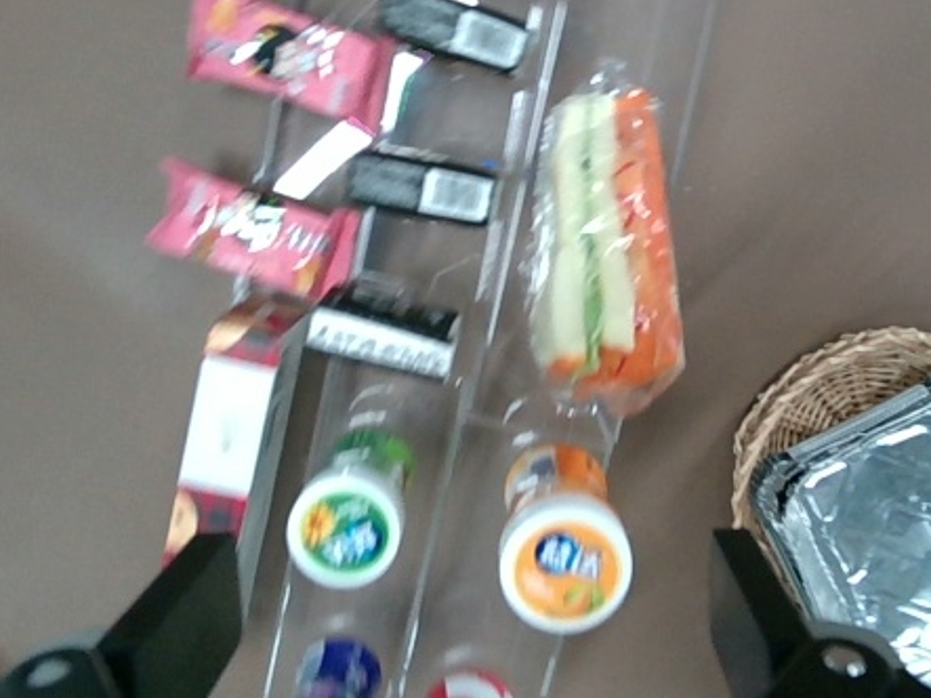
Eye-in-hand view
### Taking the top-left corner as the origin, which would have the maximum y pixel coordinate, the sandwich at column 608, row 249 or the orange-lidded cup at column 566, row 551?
the orange-lidded cup

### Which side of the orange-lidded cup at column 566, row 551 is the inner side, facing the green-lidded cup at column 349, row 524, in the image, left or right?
left

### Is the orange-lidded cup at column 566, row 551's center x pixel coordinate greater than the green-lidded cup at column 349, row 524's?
yes

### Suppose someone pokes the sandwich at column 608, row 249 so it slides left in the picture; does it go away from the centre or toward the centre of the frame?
toward the centre

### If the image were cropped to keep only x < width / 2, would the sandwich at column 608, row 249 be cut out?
yes

